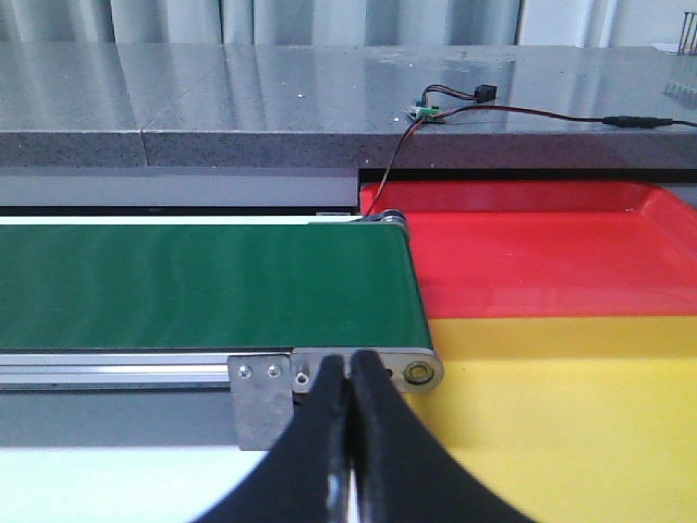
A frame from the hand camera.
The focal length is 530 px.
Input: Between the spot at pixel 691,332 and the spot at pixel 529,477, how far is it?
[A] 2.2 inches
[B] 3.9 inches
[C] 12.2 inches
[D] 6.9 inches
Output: [D]
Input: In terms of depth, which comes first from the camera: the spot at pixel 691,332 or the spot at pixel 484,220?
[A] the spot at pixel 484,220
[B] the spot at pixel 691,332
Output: [B]
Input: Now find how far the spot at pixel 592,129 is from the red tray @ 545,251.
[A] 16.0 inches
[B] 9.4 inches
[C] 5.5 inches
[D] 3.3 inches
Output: [C]
